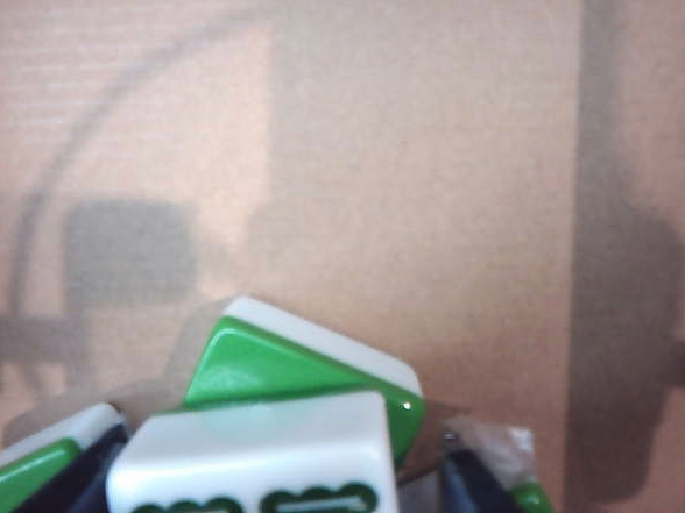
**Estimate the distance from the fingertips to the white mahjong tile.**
Straight-line range from the fingertips to the white mahjong tile: 18 mm.

